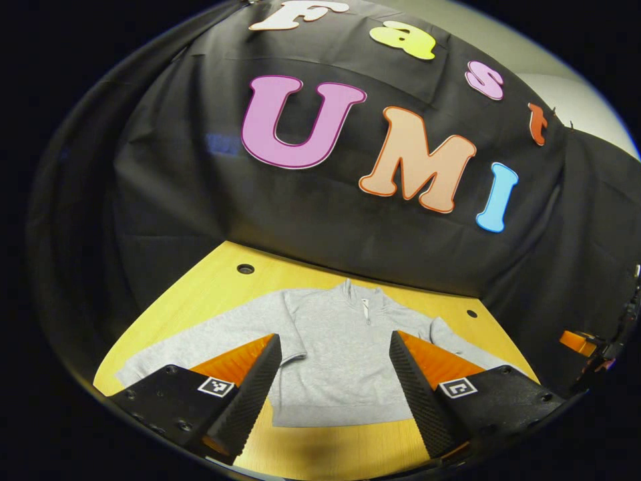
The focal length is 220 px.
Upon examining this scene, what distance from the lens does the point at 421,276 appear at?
2.230 feet

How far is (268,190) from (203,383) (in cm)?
59.3

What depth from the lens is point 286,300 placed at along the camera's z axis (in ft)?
1.69

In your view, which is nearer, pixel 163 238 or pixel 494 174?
pixel 494 174

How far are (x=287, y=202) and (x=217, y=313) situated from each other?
0.39m

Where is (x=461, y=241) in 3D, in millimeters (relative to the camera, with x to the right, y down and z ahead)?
(471, 1, 605)

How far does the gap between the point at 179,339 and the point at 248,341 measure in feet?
0.48

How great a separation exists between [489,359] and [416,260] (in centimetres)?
43.2

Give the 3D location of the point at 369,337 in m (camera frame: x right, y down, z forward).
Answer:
(0.114, 0.264, 0.454)

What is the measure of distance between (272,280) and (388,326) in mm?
344

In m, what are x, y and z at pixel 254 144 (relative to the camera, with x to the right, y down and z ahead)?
(-0.191, -0.306, 0.530)

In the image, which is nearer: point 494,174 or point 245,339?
point 245,339

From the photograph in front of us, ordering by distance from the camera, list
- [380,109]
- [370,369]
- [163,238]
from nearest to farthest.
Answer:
[370,369] → [380,109] → [163,238]

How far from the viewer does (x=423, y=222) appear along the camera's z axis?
59.6 cm

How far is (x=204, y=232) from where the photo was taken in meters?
0.66

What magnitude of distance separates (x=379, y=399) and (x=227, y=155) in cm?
77.4

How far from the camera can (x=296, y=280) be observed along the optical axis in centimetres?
60.2

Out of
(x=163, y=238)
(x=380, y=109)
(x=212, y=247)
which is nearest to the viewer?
(x=380, y=109)

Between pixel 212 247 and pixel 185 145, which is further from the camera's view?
pixel 212 247

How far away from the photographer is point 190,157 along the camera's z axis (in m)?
0.53

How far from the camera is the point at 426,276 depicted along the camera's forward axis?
26.64 inches

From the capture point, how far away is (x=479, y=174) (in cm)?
50.6

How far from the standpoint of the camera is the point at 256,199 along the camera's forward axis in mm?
614
